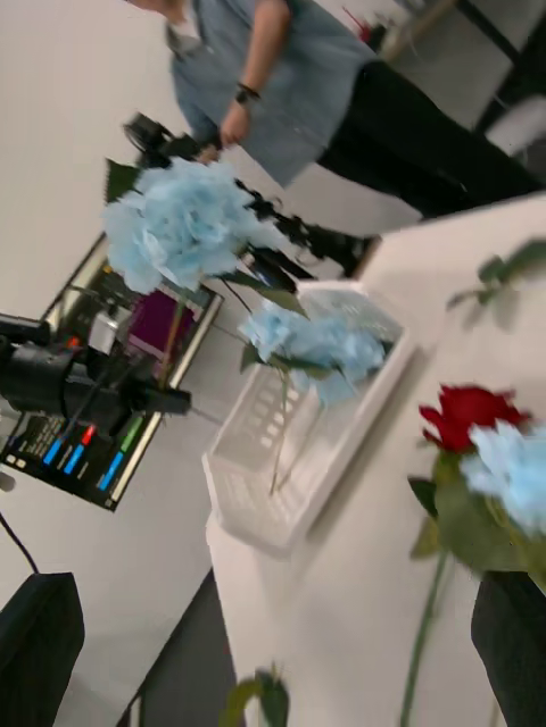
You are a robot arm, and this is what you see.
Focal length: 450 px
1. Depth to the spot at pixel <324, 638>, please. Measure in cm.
The depth is 48.4 centimeters.
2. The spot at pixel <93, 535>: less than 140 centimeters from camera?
No
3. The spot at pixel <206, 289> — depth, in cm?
Around 222.2 centimeters.
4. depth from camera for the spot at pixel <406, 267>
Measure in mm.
That's 735 millimeters.
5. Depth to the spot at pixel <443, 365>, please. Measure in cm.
Depth: 53.2 centimeters.
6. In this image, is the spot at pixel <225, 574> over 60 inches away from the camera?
No
